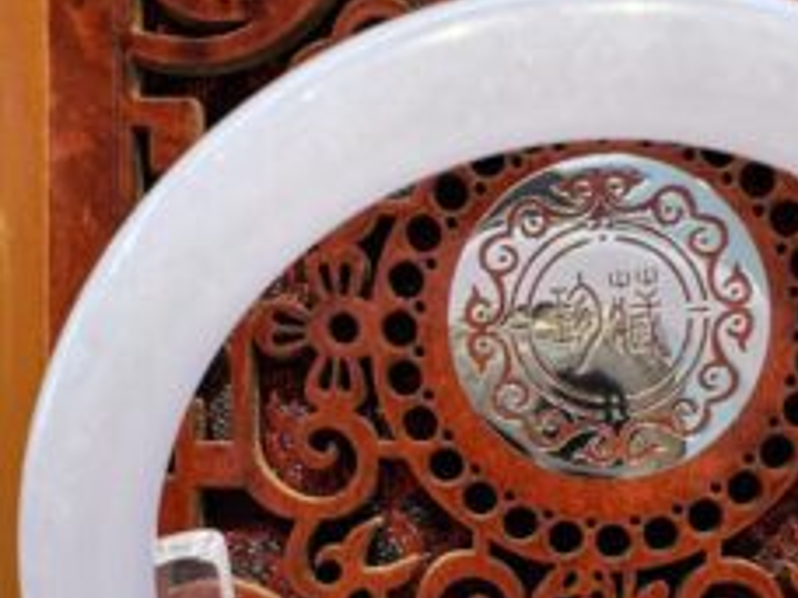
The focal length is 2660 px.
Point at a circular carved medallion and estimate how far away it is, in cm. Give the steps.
Location: (610, 316)
Endpoints: (582, 473), (635, 155)
Apparent span = √((635 - 582)² + (473 - 155)²) = 322 px
Actual span ≈ 2.9 cm
Depth = focal length × actual span / apparent span = 2660 × 2.9 / 322 = 24.0 cm
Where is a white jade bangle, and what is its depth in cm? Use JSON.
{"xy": [631, 96], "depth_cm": 16.1}
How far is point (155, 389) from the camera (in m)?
0.163
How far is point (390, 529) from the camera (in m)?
0.247
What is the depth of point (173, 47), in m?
0.235
